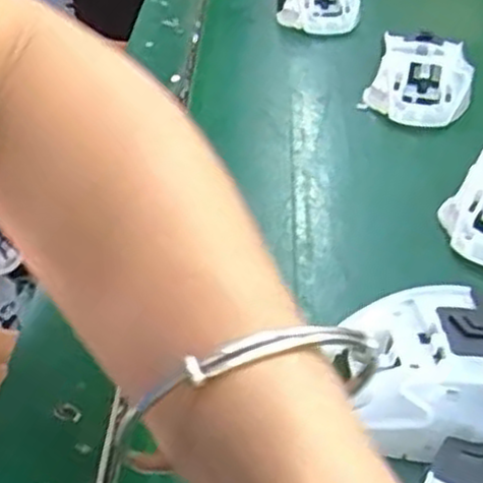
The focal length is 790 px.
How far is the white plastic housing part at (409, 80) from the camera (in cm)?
54.6
